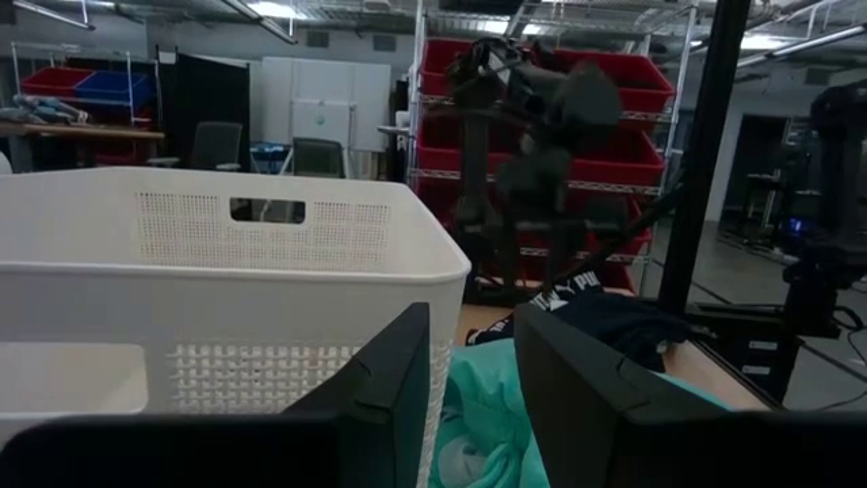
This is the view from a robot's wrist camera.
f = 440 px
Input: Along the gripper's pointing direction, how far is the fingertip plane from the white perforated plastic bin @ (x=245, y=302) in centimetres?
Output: Estimated 3.5 cm.
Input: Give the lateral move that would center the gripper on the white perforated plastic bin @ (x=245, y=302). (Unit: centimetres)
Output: About 7.4 cm to the left, I think.
